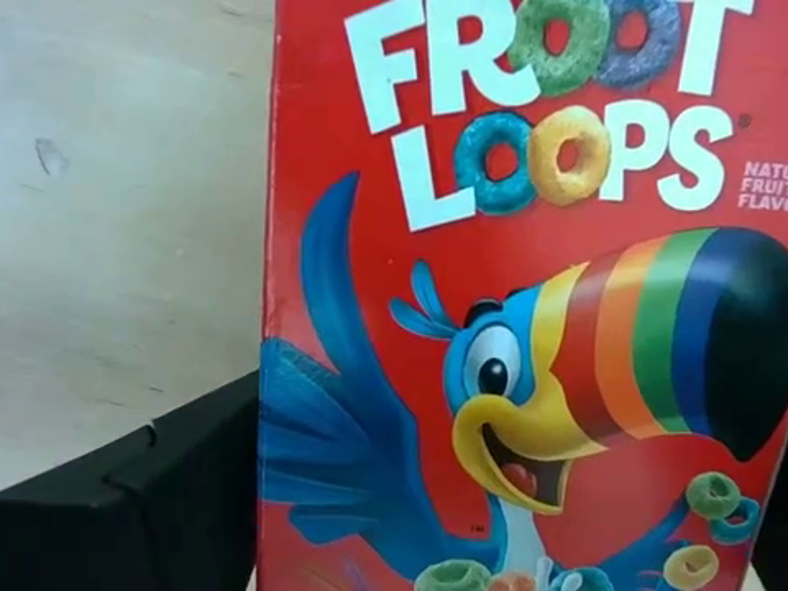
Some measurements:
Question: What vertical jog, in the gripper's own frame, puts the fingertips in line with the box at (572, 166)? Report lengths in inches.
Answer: Offset is 1.9 inches up.

